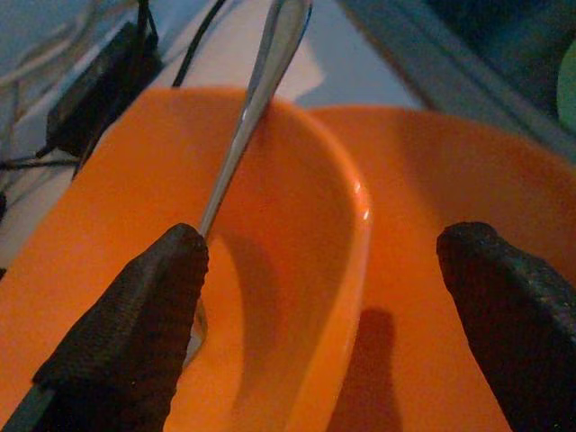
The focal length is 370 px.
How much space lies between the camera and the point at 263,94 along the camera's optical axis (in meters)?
0.125

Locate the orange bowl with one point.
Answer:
(305, 225)

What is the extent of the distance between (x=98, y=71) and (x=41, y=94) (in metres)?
0.081

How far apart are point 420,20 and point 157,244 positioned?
0.186 m

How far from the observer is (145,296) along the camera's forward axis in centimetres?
6.7

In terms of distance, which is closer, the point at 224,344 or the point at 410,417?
the point at 410,417

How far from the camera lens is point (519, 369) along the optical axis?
0.068 m

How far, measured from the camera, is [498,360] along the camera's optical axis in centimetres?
7.5

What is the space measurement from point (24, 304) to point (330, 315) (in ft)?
0.562

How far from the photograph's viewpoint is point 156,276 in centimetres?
7.3

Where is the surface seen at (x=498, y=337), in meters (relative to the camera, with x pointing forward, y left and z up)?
(0.075, -0.043, -0.025)

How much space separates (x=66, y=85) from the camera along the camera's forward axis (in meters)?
0.354

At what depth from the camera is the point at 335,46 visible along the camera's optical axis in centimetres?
21.9

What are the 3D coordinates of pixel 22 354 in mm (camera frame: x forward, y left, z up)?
(167, 125, -64)

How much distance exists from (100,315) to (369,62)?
7.34 inches

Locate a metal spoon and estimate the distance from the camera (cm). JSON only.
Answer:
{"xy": [256, 90], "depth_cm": 12.6}

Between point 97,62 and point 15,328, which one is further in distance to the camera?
point 97,62

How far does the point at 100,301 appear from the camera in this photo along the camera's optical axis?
2.69 inches

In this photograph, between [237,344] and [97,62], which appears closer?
[237,344]
